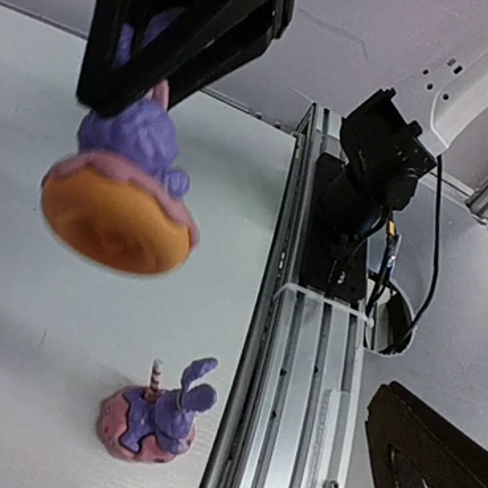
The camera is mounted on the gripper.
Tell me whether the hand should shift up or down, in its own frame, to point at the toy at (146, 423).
down
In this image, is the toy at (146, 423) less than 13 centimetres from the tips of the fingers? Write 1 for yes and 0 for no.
0
